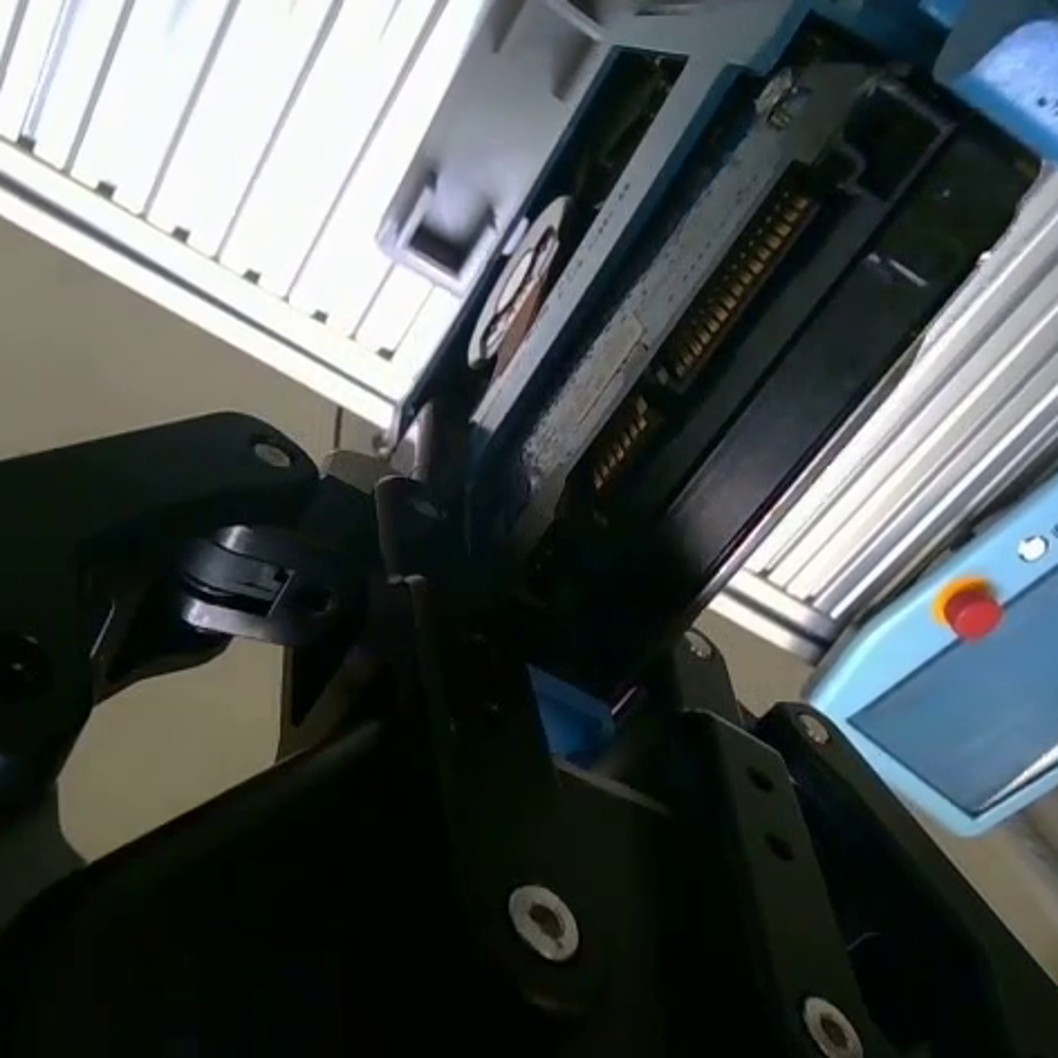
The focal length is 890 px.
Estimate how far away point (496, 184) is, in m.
0.437
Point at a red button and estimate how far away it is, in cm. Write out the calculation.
Pixel: (971, 610)
Endpoints: (954, 594), (992, 632)
Size in the image = √((992 - 954)² + (632 - 594)²) = 54 px
Physical size ≈ 3.1 cm
Depth = focal length × physical size / size in the image = 890 × 3.1 / 54 = 51.1 cm
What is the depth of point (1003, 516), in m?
0.521
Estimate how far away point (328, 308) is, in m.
0.476
